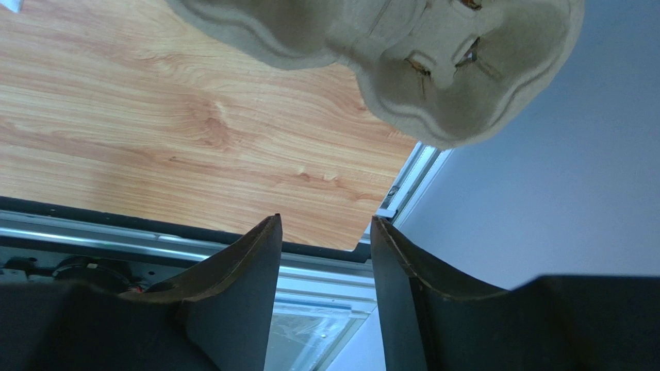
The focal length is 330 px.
Query: farther from camera: the spot at pixel (113, 169) or the spot at pixel (604, 265)?
Result: the spot at pixel (113, 169)
Query: I need the actual distance from the spot at pixel (139, 211) to the spot at pixel (604, 265), not the on-screen one. Use inches.
Result: around 13.6 inches
Query: ok so the spot at pixel (570, 304) and the spot at pixel (80, 84), which one is further away from the camera in this shot
Result: the spot at pixel (80, 84)
